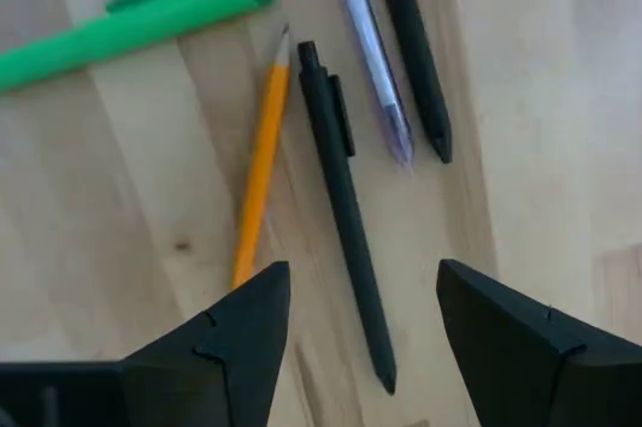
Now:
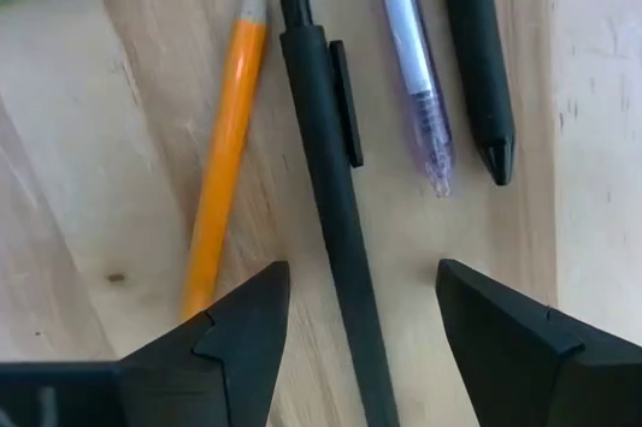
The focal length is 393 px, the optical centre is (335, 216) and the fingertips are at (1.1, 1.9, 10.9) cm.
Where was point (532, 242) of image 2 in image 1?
[472, 203]
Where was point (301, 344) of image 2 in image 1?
[317, 293]
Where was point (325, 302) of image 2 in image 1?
[333, 254]
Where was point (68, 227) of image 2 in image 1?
[148, 210]
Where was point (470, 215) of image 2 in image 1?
[428, 185]
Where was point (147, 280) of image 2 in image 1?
[206, 248]
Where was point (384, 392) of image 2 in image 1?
[382, 332]
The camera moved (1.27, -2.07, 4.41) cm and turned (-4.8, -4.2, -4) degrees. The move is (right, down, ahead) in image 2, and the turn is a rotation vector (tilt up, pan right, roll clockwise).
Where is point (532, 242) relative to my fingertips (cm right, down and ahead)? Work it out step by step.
In image 1: (472, 203)
Lens distortion: small
Without the rotation = (472, 203) rotated by (4.8, 4.2, 4) degrees = (508, 180)
Shift in y = 180 − 242 = -62 px
Pixels from centre = 180 − 216 = -36 px
Depth = (focal length × move down − pixels from centre × move ahead) ÷ shift = (393 × (-2.07) − (-36) × 4.41) ÷ (-62) = (-813.51 − (-158.76)) ÷ (-62) = -654.75 ÷ (-62) = 10.6 cm
Right of the camera = (x − centre x) × depth ÷ focal length = (532 − 335) × 10.6 ÷ 393 = 5.3 cm
Down from the camera = (y − centre y) × depth ÷ focal length = (242 − 216) × 10.6 ÷ 393 = 0.7 cm
Offset = (right, down, depth) − fingertips = (5.3, 0.7, 10.6) − (1.1, 1.9, 10.9) = (4.2, -1.2, -0.3) cm
Would closing now pinch that exact spot? maybe
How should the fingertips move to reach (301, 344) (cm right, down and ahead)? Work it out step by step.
In image 1: (317, 293)
Lens distortion: small
Without the rotation = (317, 293) rotated by (4.8, 4.2, 4) degrees = (342, 259)
Shift in y = 259 − 344 = -85 px
Pixels from centre = 259 − 216 = 43 px
Depth = (focal length × move down − pixels from centre × move ahead) ÷ shift = (393 × (-2.07) − 43 × 4.41) ÷ (-85) = (-813.51 − 189.63) ÷ (-85) = -1003.14 ÷ (-85) = 11.8 cm
Right of the camera = (x − centre x) × depth ÷ focal length = (301 − 335) × 11.8 ÷ 393 = -1.0 cm
Down from the camera = (y − centre y) × depth ÷ focal length = (344 − 216) × 11.8 ÷ 393 = 3.8 cm
Offset = (right, down, depth) − fingertips = (-1.0, 3.8, 11.8) − (1.1, 1.9, 10.9) = (-2.1, 1.9, 0.9) cm
Would closing now pinch that exact spot? no
